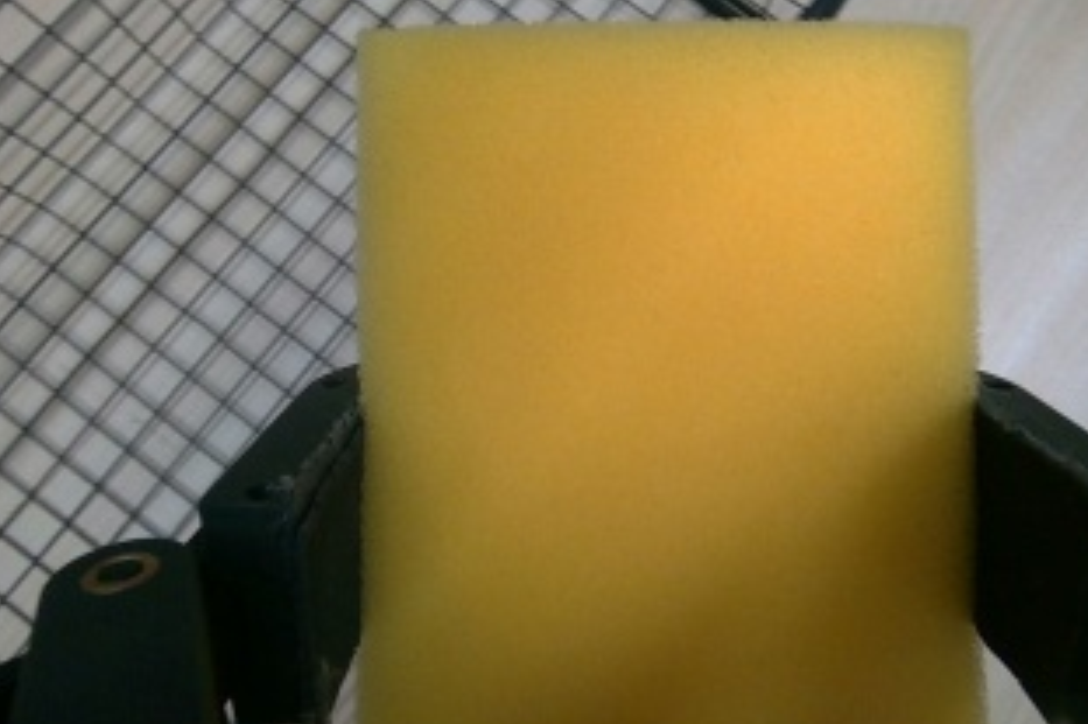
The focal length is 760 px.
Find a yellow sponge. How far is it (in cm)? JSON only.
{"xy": [666, 222], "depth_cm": 7.6}
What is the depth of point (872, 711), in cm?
7.9
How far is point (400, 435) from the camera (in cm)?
7.9
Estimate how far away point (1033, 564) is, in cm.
7.4
